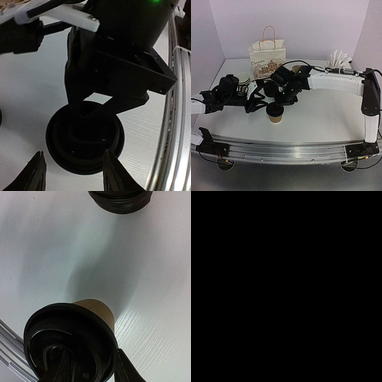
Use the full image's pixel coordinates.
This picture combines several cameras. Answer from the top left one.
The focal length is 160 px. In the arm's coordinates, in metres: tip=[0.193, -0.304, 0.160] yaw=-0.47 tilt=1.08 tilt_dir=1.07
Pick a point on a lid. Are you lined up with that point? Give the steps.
Lid: pixel (84, 143)
Spot straight below the gripper: (72, 165)
Gap right in the image ≈ 0.012 m
Gap up in the image ≈ 0.023 m
Image right, in the arm's axes = (cos(yaw), sin(yaw)) = (cos(-0.47), sin(-0.47)) = (0.892, -0.453)
Image up, in the arm's axes = (-sin(yaw), cos(yaw)) = (0.453, 0.892)
Move = gap right × image right + gap up × image up = 0.012 × (0.892, -0.453) + 0.023 × (0.453, 0.892) = (0.021, 0.015) m
Target = tip + move = (0.193, -0.304) + (0.021, 0.015) = (0.214, -0.289) m
Length of the move = √(0.021² + 0.015²) = 0.026 m
Lined up (within 0.02 m)? 0.026 ≥ 0.02, so no
